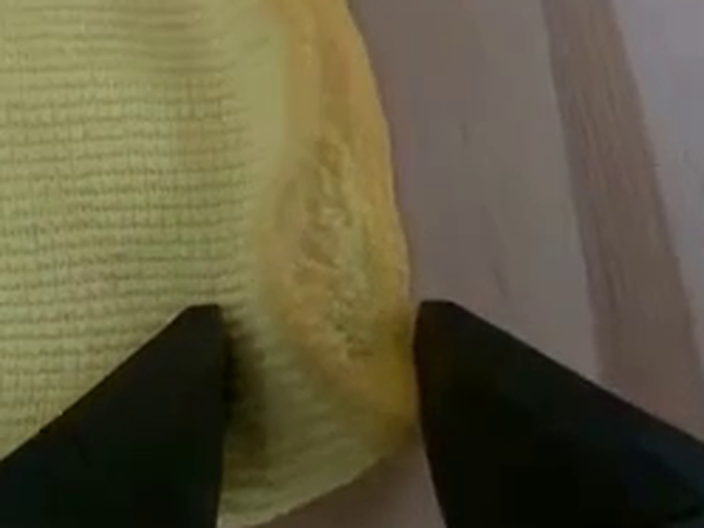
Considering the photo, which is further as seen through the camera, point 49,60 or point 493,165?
point 493,165

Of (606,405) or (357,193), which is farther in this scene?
(357,193)

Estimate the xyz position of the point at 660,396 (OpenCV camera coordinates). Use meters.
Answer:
(0.037, 0.016, 0.120)

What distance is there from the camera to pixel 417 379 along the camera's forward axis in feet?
0.354

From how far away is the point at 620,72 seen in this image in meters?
0.122

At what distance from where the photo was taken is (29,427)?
0.343 feet

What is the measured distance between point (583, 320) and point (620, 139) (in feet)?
0.077

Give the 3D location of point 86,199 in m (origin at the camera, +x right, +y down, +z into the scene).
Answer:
(-0.030, -0.007, 0.099)

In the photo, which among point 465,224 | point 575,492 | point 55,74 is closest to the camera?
point 575,492

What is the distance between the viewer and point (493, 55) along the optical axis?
0.395ft

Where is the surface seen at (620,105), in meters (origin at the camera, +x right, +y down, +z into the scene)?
(0.034, -0.021, 0.121)

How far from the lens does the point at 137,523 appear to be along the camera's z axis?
0.061m

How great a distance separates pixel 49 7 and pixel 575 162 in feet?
0.223

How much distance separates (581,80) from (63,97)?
6.6cm

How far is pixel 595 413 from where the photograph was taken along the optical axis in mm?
80

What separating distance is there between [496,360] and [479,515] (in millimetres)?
15

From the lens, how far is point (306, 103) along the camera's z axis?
0.104m

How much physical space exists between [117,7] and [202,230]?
28 millimetres

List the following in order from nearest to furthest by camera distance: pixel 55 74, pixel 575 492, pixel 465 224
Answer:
pixel 575 492 < pixel 55 74 < pixel 465 224

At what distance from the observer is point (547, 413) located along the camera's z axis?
0.259ft

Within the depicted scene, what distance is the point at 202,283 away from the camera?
0.331 ft
